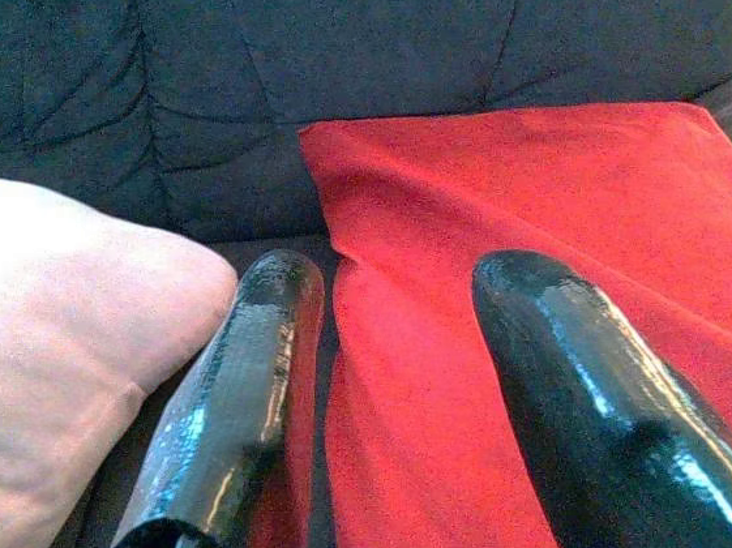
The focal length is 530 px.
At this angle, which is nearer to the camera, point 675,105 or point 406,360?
point 406,360

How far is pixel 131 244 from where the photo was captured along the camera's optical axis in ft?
1.27

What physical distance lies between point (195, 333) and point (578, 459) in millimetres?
345

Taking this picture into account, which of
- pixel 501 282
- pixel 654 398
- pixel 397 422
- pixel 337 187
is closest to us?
pixel 654 398

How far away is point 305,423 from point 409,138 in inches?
17.07

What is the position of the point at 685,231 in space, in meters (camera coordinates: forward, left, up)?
(0.359, -0.215, 0.029)

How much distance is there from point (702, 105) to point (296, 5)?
41.2cm

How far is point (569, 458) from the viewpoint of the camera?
66mm

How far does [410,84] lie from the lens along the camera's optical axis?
52.1 centimetres

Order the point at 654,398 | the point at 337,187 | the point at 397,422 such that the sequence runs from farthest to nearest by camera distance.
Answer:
the point at 337,187
the point at 397,422
the point at 654,398

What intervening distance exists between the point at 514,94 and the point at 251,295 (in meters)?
0.51

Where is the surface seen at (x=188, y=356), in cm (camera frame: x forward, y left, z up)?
(37.6, 13.0, -6.0)

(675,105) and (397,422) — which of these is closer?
(397,422)

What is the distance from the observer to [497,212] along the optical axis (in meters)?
0.37

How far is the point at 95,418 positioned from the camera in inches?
12.47

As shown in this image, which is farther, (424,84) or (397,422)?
(424,84)

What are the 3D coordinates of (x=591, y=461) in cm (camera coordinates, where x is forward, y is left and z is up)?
(6.2, -2.6, -2.2)

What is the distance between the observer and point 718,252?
0.34 m

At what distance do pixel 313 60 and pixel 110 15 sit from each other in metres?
0.22

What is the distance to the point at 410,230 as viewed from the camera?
397 millimetres

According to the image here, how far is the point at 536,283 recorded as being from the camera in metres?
0.08

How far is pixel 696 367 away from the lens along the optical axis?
0.892 ft

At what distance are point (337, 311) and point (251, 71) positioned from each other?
287mm
